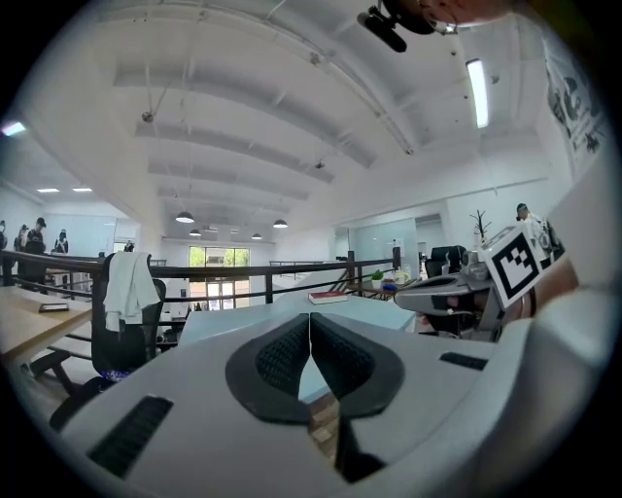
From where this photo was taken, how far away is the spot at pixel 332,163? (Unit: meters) The depth is 4.076 meters.
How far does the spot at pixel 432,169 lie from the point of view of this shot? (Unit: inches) I'd say 104.6 inches.
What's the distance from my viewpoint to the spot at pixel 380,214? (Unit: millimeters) That's 3943 millimeters.
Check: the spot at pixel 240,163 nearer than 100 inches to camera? no
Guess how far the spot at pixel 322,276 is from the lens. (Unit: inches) Depth: 160.2 inches.
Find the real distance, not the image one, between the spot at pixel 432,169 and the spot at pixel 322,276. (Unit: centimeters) It comes to 400.7 centimeters.
